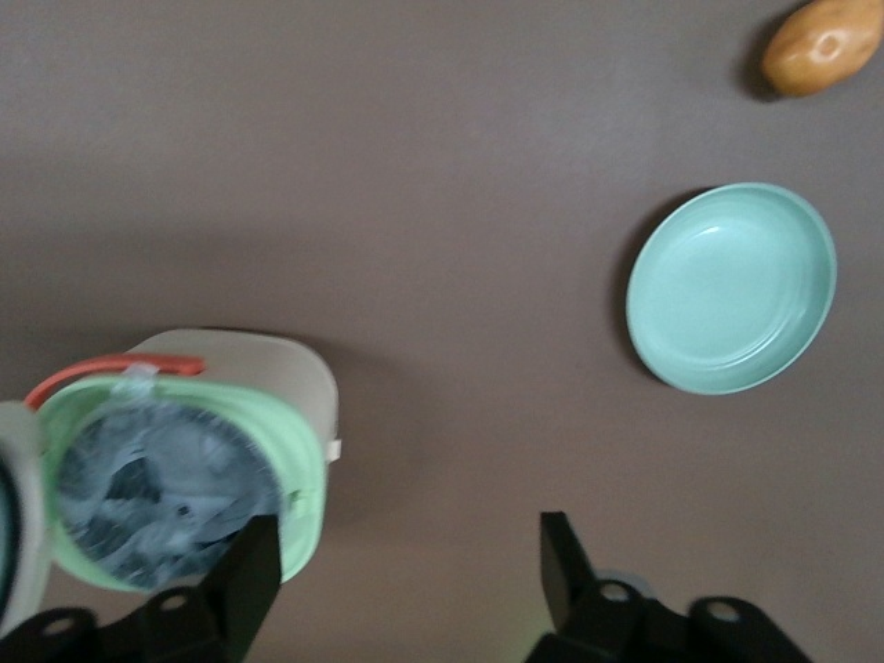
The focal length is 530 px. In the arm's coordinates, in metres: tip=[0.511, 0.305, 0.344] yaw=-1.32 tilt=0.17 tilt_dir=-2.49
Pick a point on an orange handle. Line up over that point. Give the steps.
Orange handle: pixel (176, 365)
Where the gripper would land: (412, 283)
Error right in the image ≈ -0.151 m
Error up in the image ≈ -0.018 m
Image right, in the arm's axes = (cos(yaw), sin(yaw)) = (cos(-1.32), sin(-1.32)) = (0.248, -0.969)
Image up, in the arm's axes = (-sin(yaw), cos(yaw)) = (0.969, 0.248)
Move = error right × image right + error up × image up = -0.151 × (0.248, -0.969) + (-0.018) × (0.969, 0.248) = (-0.055, 0.142) m
Target = tip + move = (0.511, 0.305) + (-0.055, 0.142) = (0.456, 0.447) m
Distance to move = √((-0.055)² + 0.142²) = 0.152 m
Already lined up (within 0.02 m)? 0.152 ≥ 0.02, so no
